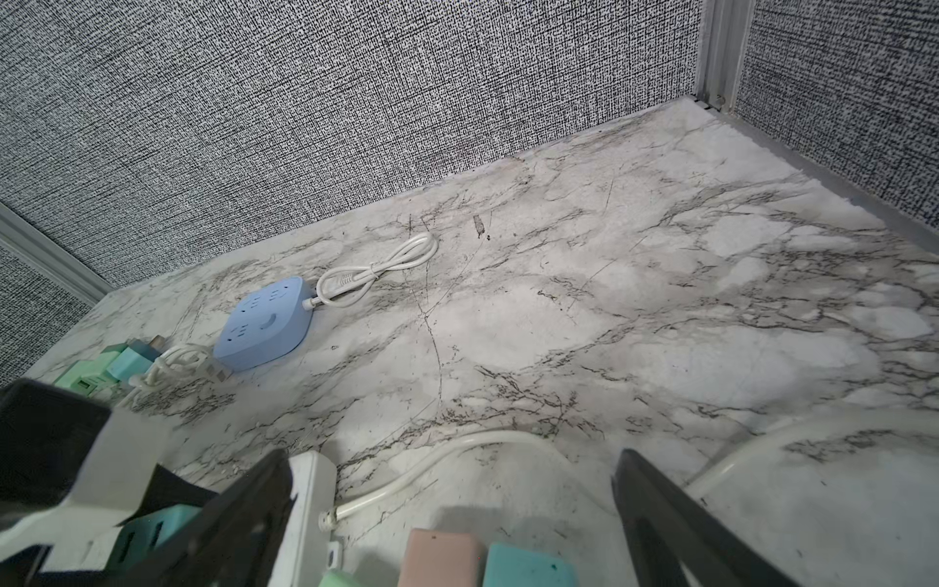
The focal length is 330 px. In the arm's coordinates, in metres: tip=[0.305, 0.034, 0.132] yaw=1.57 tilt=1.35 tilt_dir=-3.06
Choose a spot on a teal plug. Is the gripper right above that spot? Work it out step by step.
Teal plug: pixel (528, 565)
Spot straight below the gripper: (530, 562)
Gap right in the picture ≈ -0.001 m
Gap up in the picture ≈ -0.001 m
Picture right, in the arm's axes = (cos(yaw), sin(yaw)) = (cos(1.57), sin(1.57)) = (0.001, 1.000)
Picture up, in the arm's axes = (-sin(yaw), cos(yaw)) = (-1.000, 0.001)
Move = gap right * picture right + gap up * picture up = -0.001 * (0.001, 1.000) + (-0.001) * (-1.000, 0.001) = (0.001, -0.001) m
Target = tip + move = (0.305, 0.034) + (0.001, -0.001) = (0.306, 0.033) m
Length of the move = sqrt(0.001^2 + (-0.001)^2) = 0.001 m
Lined up (within 0.02 m)? 0.001 < 0.02, so yes
